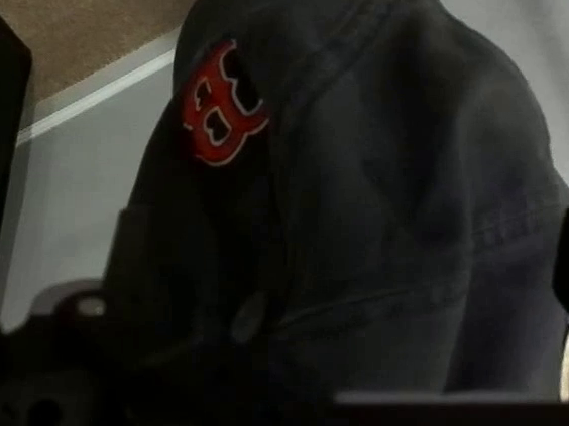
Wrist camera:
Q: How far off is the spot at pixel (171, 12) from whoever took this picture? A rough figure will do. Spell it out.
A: one hundred twenty-eight centimetres
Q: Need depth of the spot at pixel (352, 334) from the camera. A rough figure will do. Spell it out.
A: seventeen centimetres
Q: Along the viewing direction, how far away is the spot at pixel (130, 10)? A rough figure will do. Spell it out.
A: one hundred twenty-seven centimetres
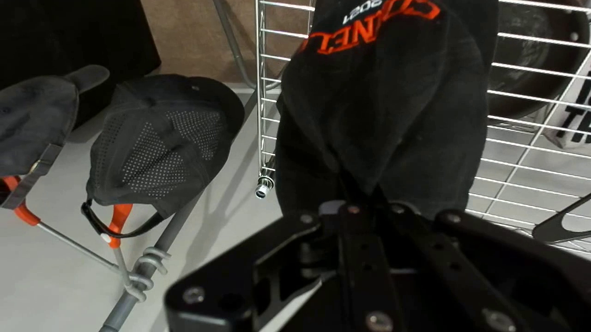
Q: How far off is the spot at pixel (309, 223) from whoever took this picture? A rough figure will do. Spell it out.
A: twelve centimetres
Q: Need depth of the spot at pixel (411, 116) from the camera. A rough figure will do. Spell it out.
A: sixteen centimetres
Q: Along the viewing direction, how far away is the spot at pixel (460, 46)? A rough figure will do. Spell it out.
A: eighteen centimetres
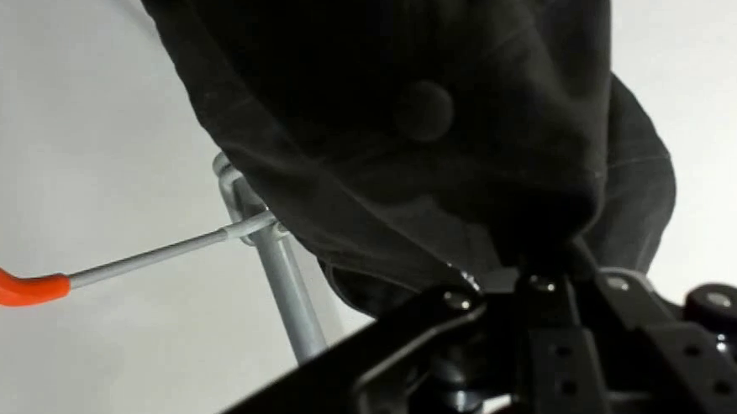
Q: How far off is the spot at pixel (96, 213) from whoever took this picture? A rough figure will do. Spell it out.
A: seventy-seven centimetres
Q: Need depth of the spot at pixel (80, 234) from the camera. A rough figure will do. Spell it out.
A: seventy-eight centimetres
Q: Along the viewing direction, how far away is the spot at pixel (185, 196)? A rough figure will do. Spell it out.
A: seventy-six centimetres
